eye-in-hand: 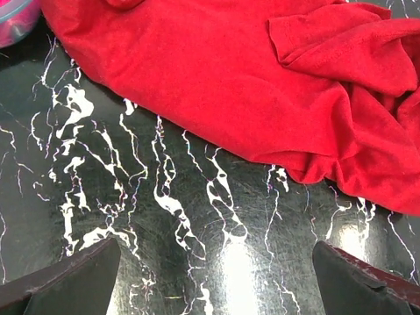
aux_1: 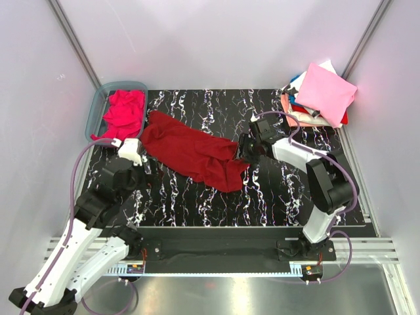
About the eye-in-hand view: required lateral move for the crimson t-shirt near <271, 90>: right
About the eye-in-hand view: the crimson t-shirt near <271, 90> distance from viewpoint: 35 cm
